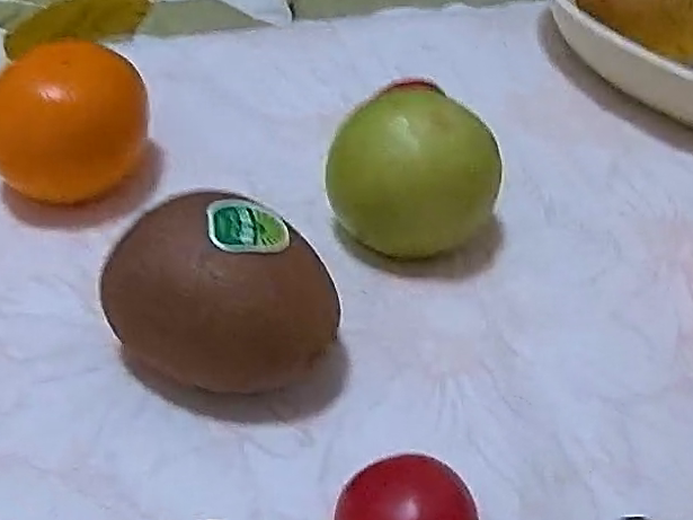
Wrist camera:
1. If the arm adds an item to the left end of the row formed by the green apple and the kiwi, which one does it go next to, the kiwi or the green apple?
The kiwi.
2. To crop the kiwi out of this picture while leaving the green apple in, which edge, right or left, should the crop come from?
Left.
